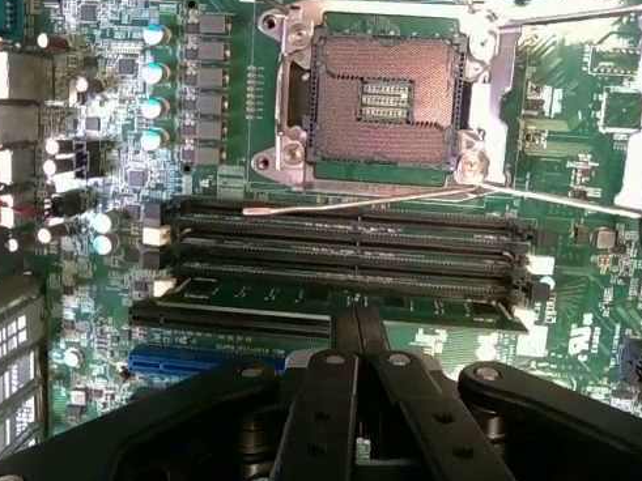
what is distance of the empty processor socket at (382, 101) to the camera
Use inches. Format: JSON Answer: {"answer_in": 8.0}
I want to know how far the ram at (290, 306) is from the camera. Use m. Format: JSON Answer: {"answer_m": 0.191}
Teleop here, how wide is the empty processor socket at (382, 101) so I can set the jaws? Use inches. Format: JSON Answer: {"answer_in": 2.3}
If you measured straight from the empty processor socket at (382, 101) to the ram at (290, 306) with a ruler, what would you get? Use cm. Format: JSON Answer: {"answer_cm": 8.6}
